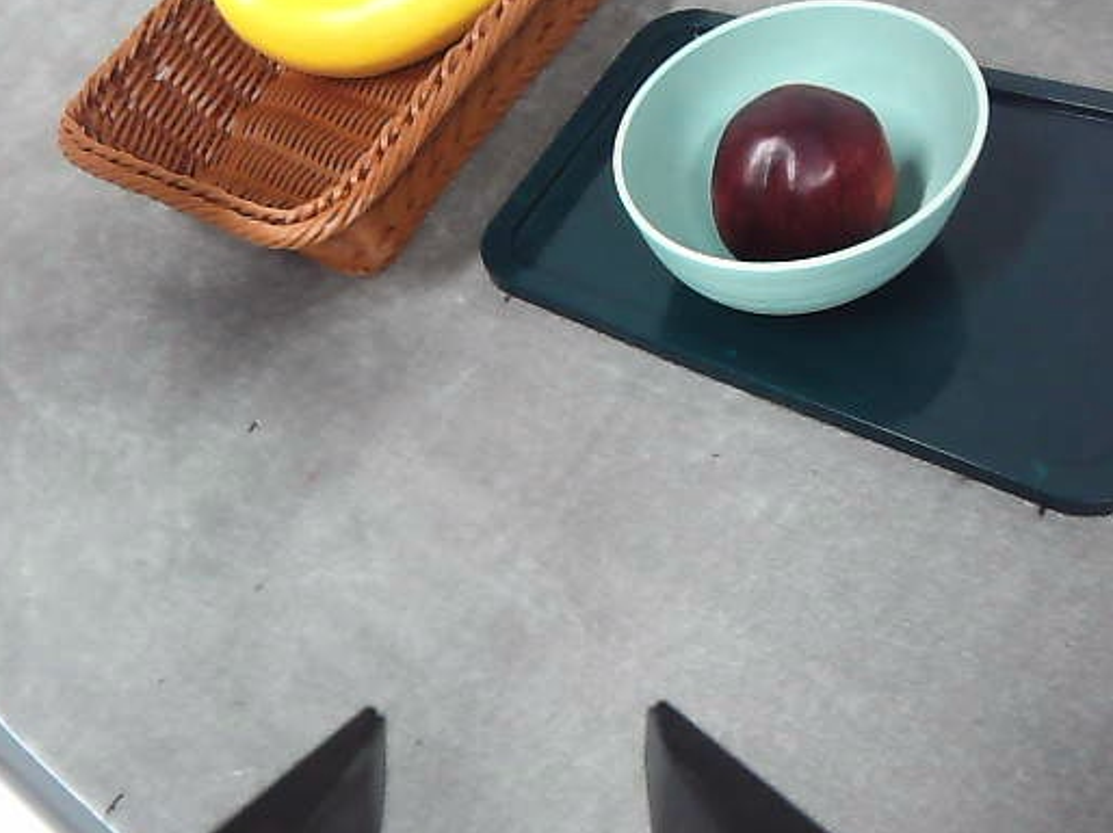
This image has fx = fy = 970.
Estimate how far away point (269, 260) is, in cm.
46.4
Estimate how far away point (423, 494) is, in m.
0.38
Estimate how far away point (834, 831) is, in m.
0.28
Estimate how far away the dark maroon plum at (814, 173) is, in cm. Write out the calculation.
Physical span ≈ 5.9 cm
Opposite edges: (713, 173), (895, 173)
Span in pixels = 895 - 713 = 182 px
Distance from the camera = focal length · physical span / span in pixels = 970 · 5.9 / 182 = 31.4 cm
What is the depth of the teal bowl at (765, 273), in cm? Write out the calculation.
Physical span ≈ 11.9 cm
Opposite edges: (655, 254), (959, 43)
Span in pixels = √((959 - 655)² + (254 - 43)²) = 370 px
Distance from the camera = focal length · physical span / span in pixels = 970 · 11.9 / 370 = 31.2 cm
